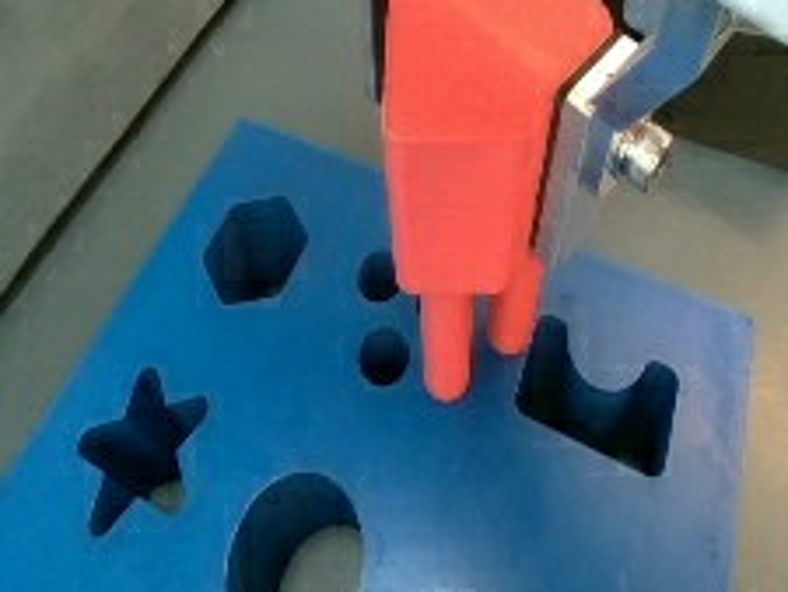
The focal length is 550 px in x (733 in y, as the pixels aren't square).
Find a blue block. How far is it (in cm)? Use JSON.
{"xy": [572, 516], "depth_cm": 17.2}
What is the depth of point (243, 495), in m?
0.182
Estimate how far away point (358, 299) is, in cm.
21.3
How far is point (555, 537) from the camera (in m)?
0.170
